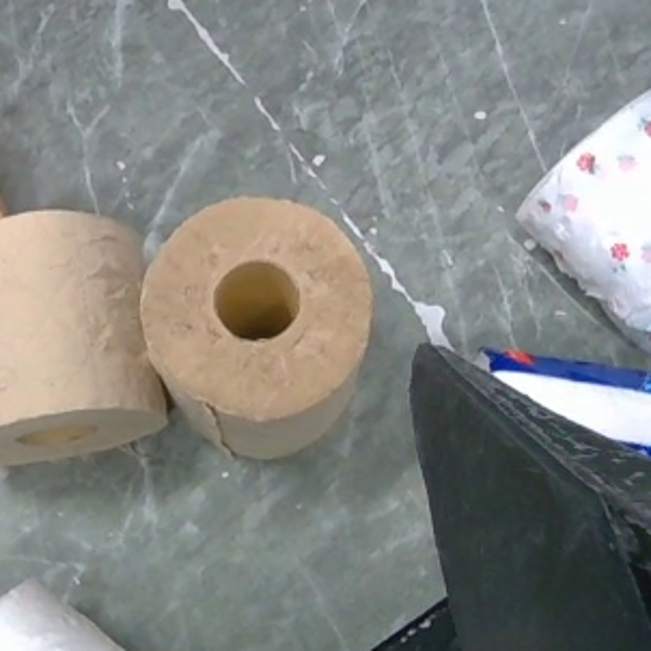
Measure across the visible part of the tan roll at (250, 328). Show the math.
Actual size ~ 10.5 cm
Edge pixels: (145, 328), (369, 328)
Size in the image = 369 - 145 = 224 px
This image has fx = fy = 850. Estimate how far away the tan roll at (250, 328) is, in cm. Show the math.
Depth = focal length * actual size / size in the image = 850 * 10.5 / 224 = 39.8 cm
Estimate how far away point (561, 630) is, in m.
0.085
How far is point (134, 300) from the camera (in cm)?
43.7
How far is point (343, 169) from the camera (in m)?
0.546
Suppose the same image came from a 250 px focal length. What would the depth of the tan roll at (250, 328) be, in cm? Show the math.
Depth = focal length * actual size / size in the image = 250 * 10.5 / 224 = 11.7 cm
